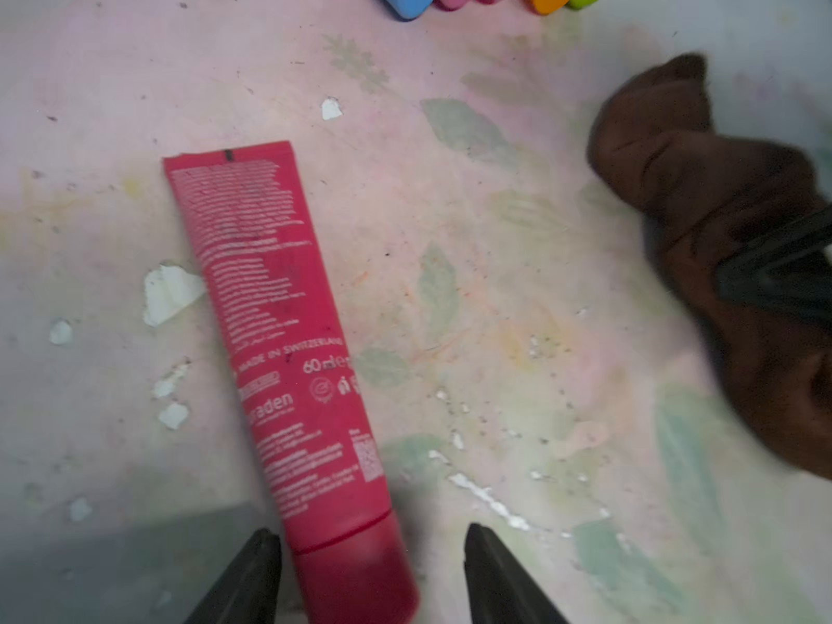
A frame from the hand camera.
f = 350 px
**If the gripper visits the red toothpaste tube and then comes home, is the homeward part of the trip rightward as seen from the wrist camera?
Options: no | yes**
yes

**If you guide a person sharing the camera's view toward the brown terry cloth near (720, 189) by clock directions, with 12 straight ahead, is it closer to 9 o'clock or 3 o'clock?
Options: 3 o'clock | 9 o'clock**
3 o'clock

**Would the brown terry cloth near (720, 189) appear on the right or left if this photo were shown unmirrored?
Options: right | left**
right

